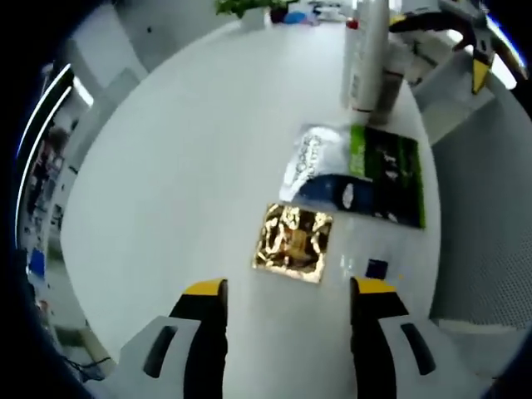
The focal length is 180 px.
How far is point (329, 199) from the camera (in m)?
0.164
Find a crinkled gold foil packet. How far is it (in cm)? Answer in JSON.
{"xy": [293, 243], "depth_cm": 15.6}
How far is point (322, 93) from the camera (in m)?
0.229
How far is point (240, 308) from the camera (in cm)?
13.9
